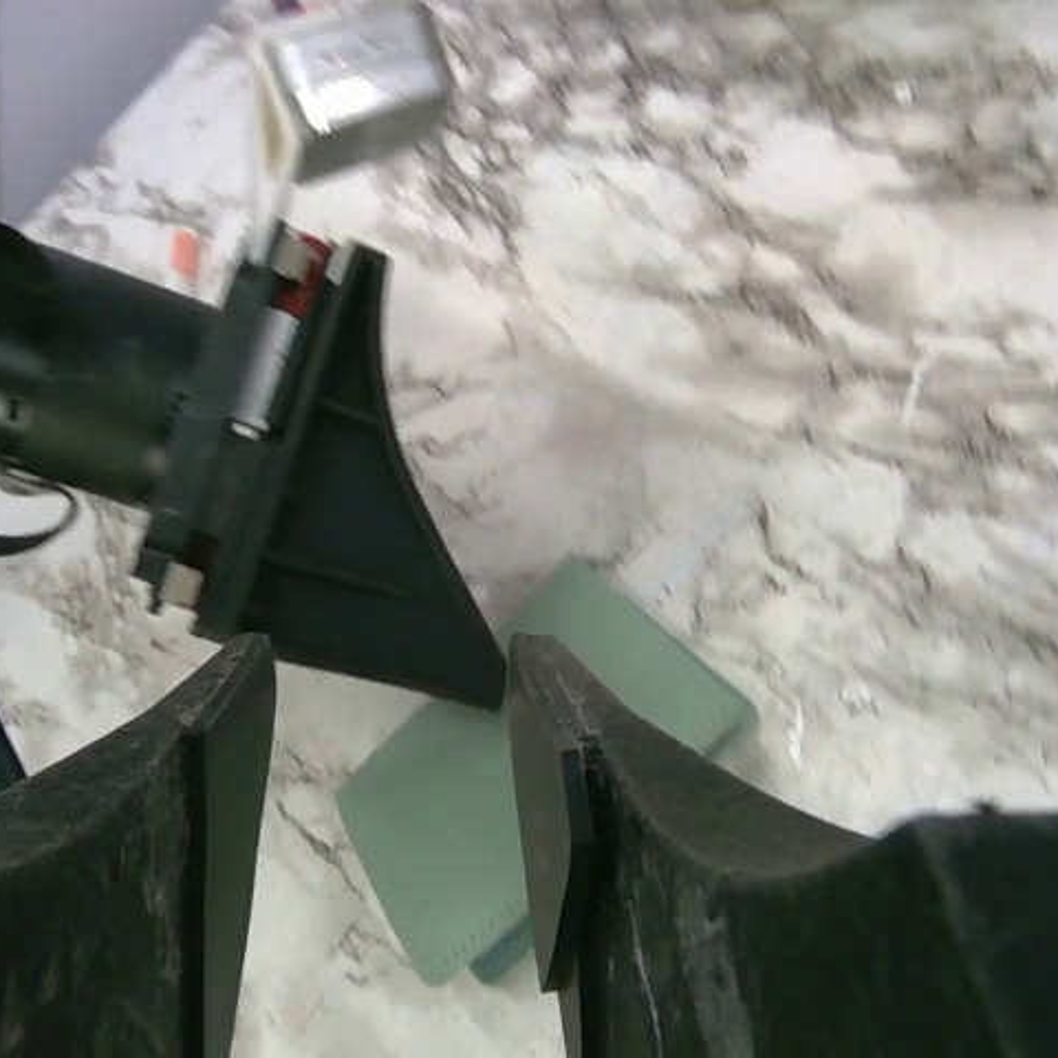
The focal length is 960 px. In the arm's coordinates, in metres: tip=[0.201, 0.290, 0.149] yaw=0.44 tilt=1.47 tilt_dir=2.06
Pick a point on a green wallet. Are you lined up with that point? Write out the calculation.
Green wallet: pixel (426, 799)
Where the gripper would land if lowered straight down: (649, 857)
Offset right in the image ≈ -0.060 m
Offset up in the image ≈ 0.021 m
Image right, in the arm's axes = (cos(yaw), sin(yaw)) = (cos(0.44), sin(0.44)) = (0.905, 0.426)
Image up, in the arm's axes = (-sin(yaw), cos(yaw)) = (-0.426, 0.905)
Move = offset right · image right + offset up · image up = -0.060 · (0.905, 0.426) + 0.021 · (-0.426, 0.905) = (-0.063, -0.007) m
New position = tip + move = (0.201, 0.290) + (-0.063, -0.007) = (0.138, 0.283) m
Length of the move = √((-0.063)² + (-0.007)²) = 0.063 m
Lined up (within 0.02 m)? 0.063 ≥ 0.02, so no
